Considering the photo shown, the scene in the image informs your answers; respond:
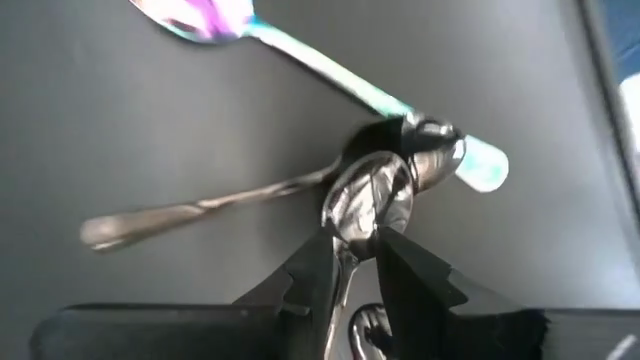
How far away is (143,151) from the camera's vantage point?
0.481ft

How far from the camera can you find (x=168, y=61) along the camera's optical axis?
0.476 feet

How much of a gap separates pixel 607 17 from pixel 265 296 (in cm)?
21.8

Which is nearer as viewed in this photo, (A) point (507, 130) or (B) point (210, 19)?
(B) point (210, 19)

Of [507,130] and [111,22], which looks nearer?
[111,22]

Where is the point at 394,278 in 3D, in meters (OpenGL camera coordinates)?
(0.019, -0.025, -0.084)

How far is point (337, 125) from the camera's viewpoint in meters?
0.155

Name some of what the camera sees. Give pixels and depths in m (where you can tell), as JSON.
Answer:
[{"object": "purple spoon", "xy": [330, 65], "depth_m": 0.151}, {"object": "silver spoon", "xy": [369, 200]}]

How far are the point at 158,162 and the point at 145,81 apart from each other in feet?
0.121

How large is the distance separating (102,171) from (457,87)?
0.173m

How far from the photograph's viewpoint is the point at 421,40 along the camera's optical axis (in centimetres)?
15.6

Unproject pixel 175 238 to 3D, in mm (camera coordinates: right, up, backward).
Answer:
(-68, -26, -150)

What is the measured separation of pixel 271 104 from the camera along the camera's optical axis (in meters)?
0.151

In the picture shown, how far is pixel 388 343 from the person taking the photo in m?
0.161

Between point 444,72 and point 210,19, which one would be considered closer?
point 210,19

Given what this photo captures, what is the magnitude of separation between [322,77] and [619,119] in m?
0.160

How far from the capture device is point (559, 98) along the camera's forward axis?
6.54 inches

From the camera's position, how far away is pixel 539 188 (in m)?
0.168
